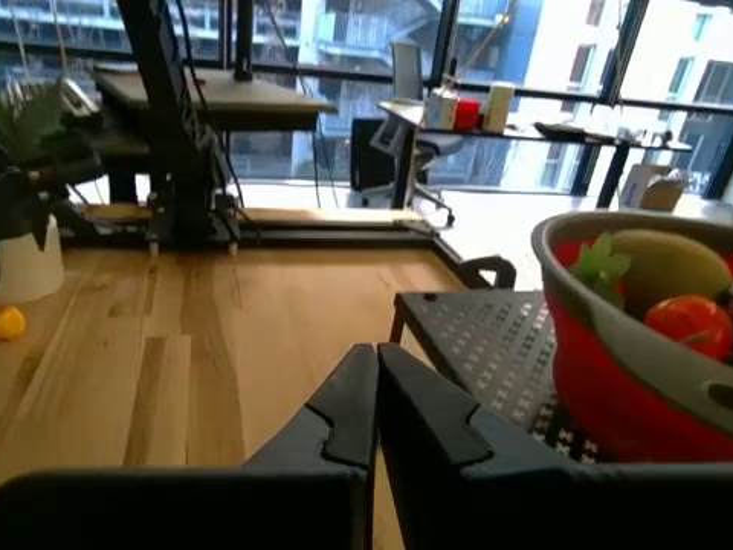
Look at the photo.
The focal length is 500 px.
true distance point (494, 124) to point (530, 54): 1661 millimetres
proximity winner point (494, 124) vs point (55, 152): point (55, 152)
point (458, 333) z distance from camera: 311 millimetres
